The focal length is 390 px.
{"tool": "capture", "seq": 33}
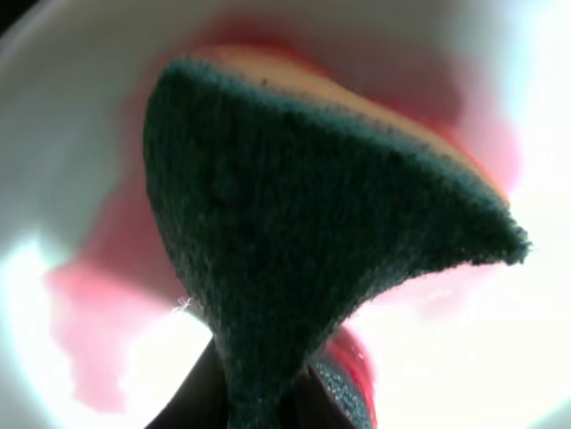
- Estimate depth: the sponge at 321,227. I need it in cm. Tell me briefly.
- The sponge at 321,227 is at a depth of 6.8 centimeters.
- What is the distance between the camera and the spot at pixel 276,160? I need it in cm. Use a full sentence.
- The camera's distance to the spot at pixel 276,160 comes out to 6.6 centimeters.
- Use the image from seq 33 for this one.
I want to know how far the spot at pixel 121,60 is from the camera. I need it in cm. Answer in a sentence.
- The distance between the lens and the spot at pixel 121,60 is 7.4 centimeters.
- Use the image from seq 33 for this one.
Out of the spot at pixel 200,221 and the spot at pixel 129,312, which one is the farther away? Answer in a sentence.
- Comparing the spot at pixel 129,312 and the spot at pixel 200,221, the more distant object is the spot at pixel 129,312.
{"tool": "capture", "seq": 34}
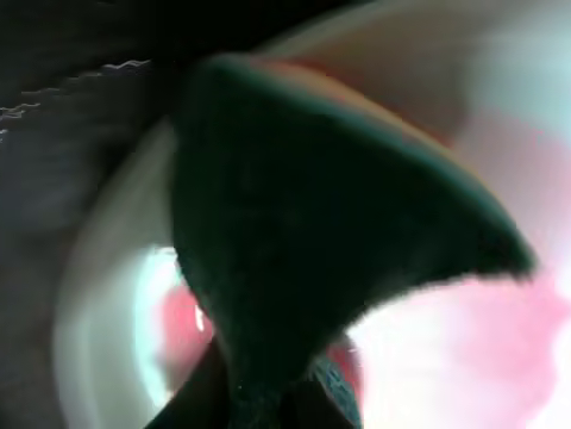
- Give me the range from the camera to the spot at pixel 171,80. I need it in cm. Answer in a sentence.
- Along the camera's viewing axis, the spot at pixel 171,80 is 8.3 centimeters out.
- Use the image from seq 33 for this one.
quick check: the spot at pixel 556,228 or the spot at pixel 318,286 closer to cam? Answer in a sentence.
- Checking the spot at pixel 556,228 against the spot at pixel 318,286, the one with less depth is the spot at pixel 318,286.
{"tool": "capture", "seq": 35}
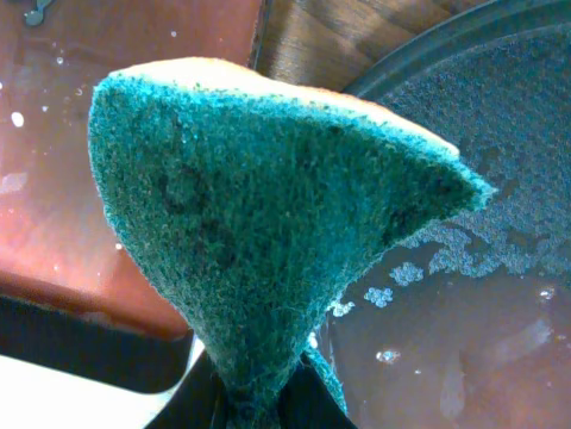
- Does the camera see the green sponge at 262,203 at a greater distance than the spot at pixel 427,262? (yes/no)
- No.
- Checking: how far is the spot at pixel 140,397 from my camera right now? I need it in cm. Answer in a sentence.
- The distance between the lens and the spot at pixel 140,397 is 20.6 centimeters.
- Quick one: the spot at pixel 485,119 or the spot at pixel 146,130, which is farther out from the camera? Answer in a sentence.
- Of the pair the spot at pixel 146,130 and the spot at pixel 485,119, the one farther out is the spot at pixel 485,119.
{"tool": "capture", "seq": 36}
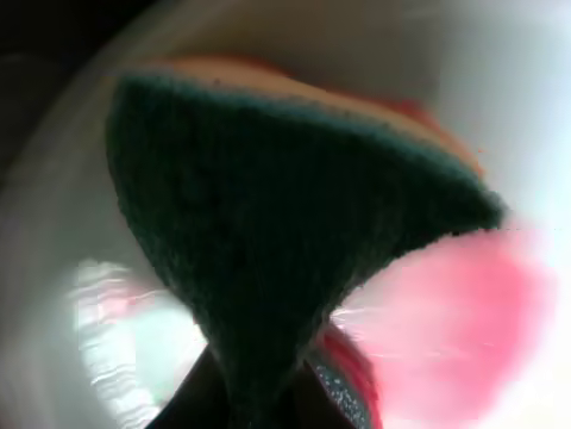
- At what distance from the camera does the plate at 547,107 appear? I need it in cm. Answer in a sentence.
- From where the picture was taken, the plate at 547,107 is about 9.3 centimeters away.
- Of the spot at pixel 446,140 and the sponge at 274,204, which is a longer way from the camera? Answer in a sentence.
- Given the spot at pixel 446,140 and the sponge at 274,204, the farther one from the lens is the spot at pixel 446,140.
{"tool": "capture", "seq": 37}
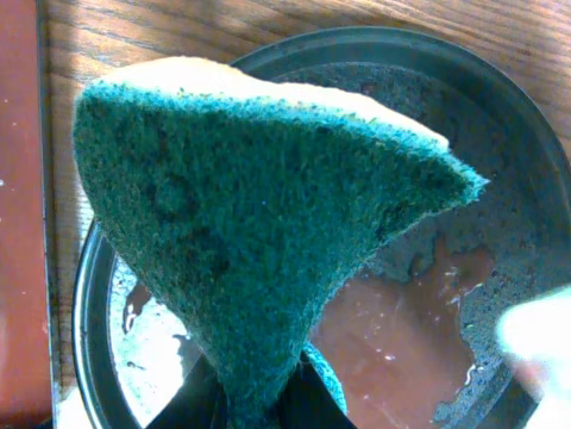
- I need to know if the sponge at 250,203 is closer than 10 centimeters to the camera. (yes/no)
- Yes.
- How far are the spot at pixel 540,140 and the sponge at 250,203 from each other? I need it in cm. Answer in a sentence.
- The Euclidean distance from the spot at pixel 540,140 to the sponge at 250,203 measures 29.1 centimeters.
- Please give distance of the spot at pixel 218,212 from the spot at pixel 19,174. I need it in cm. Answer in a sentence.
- distance from the spot at pixel 218,212 to the spot at pixel 19,174 is roughly 19.3 centimeters
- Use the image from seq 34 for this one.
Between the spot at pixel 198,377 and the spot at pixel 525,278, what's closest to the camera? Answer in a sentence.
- Between the spot at pixel 198,377 and the spot at pixel 525,278, the one that comes first in depth is the spot at pixel 198,377.
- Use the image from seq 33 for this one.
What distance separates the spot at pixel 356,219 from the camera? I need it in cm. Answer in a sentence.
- The spot at pixel 356,219 has a depth from the camera of 7.0 centimeters.
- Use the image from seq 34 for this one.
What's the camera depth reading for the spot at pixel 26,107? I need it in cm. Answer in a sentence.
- In camera coordinates, the spot at pixel 26,107 has a depth of 8.6 centimeters.
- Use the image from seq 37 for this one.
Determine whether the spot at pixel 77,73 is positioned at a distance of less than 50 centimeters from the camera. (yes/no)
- Yes.
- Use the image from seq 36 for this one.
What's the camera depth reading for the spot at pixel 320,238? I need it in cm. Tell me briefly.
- The spot at pixel 320,238 sits 7.2 centimeters from the camera.
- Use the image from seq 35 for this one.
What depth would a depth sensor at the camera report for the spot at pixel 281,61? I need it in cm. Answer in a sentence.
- The spot at pixel 281,61 lies at roughly 19.7 centimeters from the camera.
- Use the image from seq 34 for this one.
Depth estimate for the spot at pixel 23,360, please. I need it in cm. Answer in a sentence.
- The spot at pixel 23,360 appears at a camera distance of 11.2 centimeters.
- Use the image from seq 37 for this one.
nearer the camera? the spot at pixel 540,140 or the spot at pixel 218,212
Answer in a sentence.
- For the spot at pixel 540,140 versus the spot at pixel 218,212, closer to the camera is the spot at pixel 218,212.
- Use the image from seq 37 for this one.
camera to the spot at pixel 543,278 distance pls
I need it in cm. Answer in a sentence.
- By my estimate, the spot at pixel 543,278 is 32.2 centimeters from the camera.
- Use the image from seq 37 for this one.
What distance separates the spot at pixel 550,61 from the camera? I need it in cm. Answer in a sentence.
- The range from the camera to the spot at pixel 550,61 is 29.5 centimeters.
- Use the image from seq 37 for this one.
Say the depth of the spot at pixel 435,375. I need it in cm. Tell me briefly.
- The depth of the spot at pixel 435,375 is 31.2 centimeters.
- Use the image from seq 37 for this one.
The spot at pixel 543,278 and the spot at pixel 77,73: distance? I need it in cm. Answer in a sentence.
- A straight line from the spot at pixel 543,278 to the spot at pixel 77,73 would be 36.2 centimeters long.
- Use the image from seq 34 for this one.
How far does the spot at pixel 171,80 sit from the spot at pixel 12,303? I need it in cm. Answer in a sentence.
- The estimated distance from the spot at pixel 171,80 to the spot at pixel 12,303 is 8.0 centimeters.
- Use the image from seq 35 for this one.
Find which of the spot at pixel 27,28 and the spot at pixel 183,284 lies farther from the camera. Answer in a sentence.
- Of the spot at pixel 27,28 and the spot at pixel 183,284, the more distant from the viewpoint is the spot at pixel 27,28.
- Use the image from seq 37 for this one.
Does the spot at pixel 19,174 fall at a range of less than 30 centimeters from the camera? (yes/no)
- Yes.
